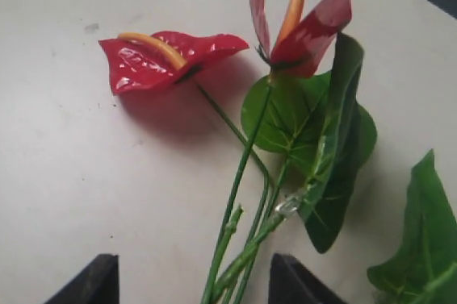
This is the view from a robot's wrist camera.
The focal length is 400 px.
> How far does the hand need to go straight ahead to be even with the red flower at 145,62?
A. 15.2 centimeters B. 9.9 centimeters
A
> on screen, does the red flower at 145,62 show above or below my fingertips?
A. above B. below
A
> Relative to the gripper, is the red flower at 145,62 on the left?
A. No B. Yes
B
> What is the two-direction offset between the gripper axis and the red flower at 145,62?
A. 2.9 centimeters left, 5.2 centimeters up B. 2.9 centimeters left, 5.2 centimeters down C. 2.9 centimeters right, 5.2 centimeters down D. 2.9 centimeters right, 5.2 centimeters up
A
